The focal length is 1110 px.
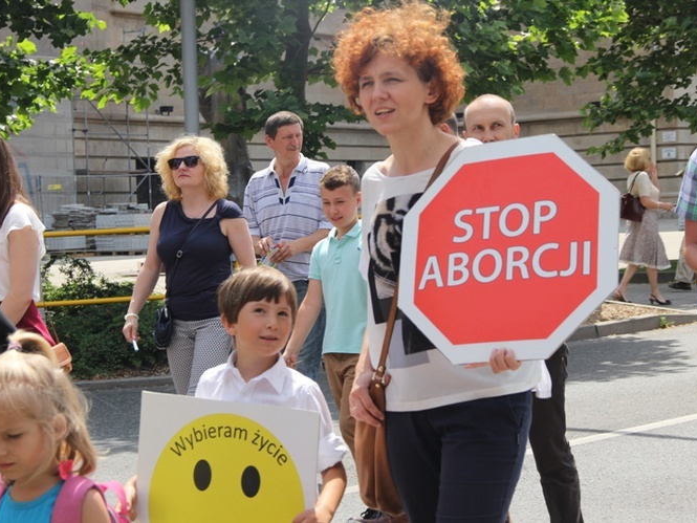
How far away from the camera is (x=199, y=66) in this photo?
1347 centimetres

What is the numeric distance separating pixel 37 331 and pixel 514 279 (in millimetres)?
2562

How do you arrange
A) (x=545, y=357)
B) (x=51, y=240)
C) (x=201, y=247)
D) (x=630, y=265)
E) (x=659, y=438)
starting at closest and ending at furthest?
1. (x=545, y=357)
2. (x=201, y=247)
3. (x=659, y=438)
4. (x=51, y=240)
5. (x=630, y=265)

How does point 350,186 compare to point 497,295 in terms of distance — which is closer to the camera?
point 497,295

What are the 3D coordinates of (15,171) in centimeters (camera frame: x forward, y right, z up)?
(468, -141, 38)

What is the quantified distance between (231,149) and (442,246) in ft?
37.4

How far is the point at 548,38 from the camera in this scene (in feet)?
44.5

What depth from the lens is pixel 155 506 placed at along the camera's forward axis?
3.13 metres

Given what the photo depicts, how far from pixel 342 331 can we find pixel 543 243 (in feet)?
9.94

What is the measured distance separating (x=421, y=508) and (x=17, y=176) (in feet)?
8.34

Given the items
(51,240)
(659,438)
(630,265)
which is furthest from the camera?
(630,265)

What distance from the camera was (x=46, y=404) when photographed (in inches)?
109

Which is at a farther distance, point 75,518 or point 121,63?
point 121,63

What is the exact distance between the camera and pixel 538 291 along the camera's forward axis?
8.69 feet

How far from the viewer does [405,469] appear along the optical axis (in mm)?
3010

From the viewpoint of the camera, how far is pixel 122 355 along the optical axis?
1105cm

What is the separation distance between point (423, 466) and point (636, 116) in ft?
58.0

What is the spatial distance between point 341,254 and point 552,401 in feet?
5.83

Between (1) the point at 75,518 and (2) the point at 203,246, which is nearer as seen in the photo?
(1) the point at 75,518

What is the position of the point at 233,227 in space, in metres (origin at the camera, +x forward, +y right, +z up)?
(5.79, -0.60, 0.17)

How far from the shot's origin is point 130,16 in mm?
29169

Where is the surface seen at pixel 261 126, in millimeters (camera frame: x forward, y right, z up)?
(12409, -972, 1510)

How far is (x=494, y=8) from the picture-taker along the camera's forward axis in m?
13.2
